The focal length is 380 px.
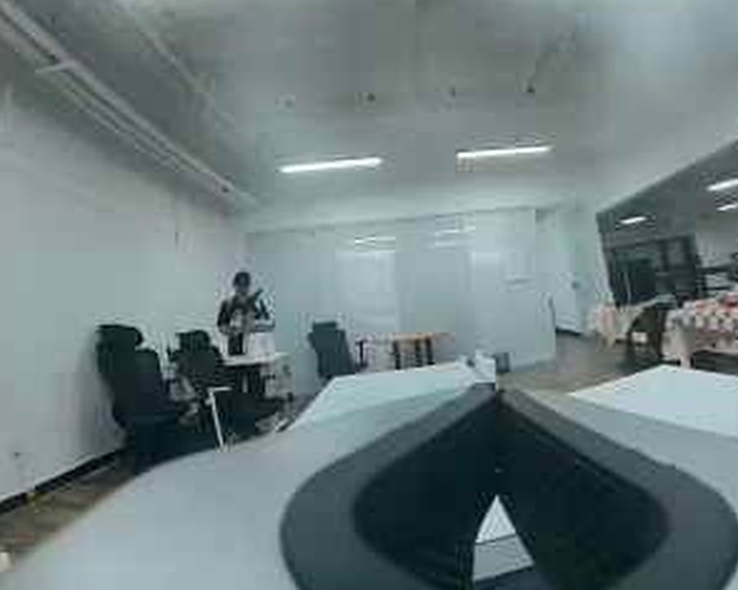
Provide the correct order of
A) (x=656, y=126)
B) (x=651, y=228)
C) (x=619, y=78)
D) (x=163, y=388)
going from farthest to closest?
(x=651, y=228) > (x=619, y=78) > (x=656, y=126) > (x=163, y=388)

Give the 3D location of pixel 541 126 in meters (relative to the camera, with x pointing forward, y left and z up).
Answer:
(5.344, -2.761, 2.779)

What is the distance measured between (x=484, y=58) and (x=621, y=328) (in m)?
3.674

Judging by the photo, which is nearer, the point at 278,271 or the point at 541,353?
the point at 541,353

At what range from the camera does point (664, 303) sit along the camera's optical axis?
351.5cm

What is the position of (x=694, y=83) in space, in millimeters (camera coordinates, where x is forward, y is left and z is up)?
(2655, -3472, 2255)

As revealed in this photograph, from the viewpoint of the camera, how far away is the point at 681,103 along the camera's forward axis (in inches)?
115.48

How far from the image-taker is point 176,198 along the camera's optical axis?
4829mm

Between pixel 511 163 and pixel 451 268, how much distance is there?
2059 millimetres

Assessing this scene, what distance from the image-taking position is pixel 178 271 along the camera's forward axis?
15.864 ft

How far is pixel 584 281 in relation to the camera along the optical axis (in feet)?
18.115

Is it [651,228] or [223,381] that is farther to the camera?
[651,228]

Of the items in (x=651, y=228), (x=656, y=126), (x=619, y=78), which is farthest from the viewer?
(x=651, y=228)

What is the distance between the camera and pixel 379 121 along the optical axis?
543.4 cm

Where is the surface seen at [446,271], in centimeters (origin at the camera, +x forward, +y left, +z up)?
(581.2, -117.7, 35.0)

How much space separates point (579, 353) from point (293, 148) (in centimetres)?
564.3

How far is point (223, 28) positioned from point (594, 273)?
601.8cm

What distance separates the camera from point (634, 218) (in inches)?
187.54

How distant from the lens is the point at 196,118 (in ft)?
15.658

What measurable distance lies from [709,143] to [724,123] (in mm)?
324

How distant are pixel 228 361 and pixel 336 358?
1842 millimetres

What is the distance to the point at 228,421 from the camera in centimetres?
340.7

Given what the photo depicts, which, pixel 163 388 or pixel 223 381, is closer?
pixel 163 388
